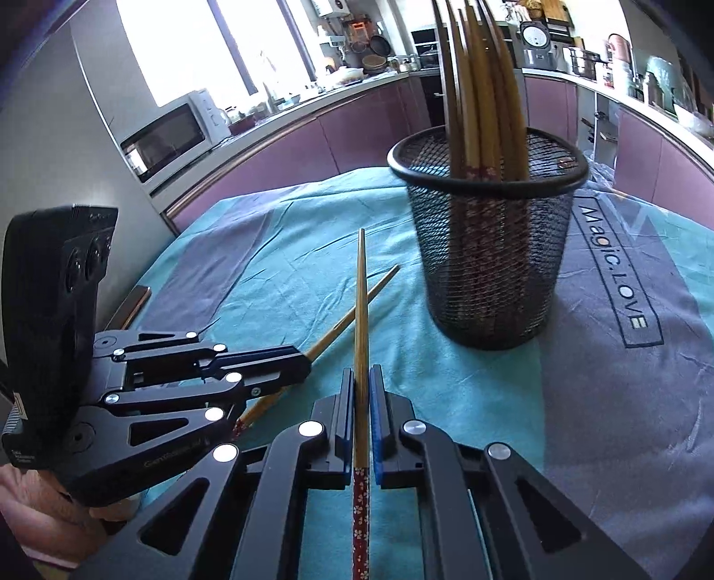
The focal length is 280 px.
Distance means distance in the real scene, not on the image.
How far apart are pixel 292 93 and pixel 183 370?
73.80 inches

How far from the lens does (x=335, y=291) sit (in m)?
0.203

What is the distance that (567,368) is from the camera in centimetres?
11.3

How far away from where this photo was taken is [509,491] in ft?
0.159

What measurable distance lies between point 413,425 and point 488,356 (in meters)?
0.078

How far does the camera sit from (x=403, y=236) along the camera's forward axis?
0.725ft

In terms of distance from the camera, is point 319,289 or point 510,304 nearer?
point 510,304

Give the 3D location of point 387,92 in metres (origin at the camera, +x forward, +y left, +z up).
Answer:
(1.380, -0.190, 1.428)

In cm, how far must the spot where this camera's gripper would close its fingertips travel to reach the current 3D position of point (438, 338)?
5.4

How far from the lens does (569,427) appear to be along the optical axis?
9.4cm

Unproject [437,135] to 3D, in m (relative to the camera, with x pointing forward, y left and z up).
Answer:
(0.122, -0.042, 0.094)

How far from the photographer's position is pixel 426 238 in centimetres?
11.7

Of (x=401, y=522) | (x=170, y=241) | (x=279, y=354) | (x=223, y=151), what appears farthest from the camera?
(x=223, y=151)

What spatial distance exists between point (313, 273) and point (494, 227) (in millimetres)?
164

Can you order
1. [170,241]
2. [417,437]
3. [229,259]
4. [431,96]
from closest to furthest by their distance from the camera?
[417,437]
[229,259]
[170,241]
[431,96]

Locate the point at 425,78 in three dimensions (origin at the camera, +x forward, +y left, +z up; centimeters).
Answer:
(155.6, -52.8, 183.2)

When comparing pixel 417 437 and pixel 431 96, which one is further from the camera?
pixel 431 96

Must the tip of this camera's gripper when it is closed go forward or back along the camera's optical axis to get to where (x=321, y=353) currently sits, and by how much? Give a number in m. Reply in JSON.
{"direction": "forward", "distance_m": 0.035}

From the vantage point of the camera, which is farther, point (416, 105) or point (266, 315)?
point (416, 105)

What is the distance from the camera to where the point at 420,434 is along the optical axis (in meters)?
0.075

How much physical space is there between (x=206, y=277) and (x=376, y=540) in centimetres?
30.0

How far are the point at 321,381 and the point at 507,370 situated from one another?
105mm

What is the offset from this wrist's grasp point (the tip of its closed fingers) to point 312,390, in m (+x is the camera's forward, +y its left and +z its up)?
(0.025, 0.028, -0.011)

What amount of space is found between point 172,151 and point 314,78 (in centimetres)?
175.9

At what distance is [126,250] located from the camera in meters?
0.381

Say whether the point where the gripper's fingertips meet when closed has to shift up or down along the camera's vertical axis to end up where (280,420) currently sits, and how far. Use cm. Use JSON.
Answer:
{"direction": "down", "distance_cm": 2.8}

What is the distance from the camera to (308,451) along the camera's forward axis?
7.1 centimetres
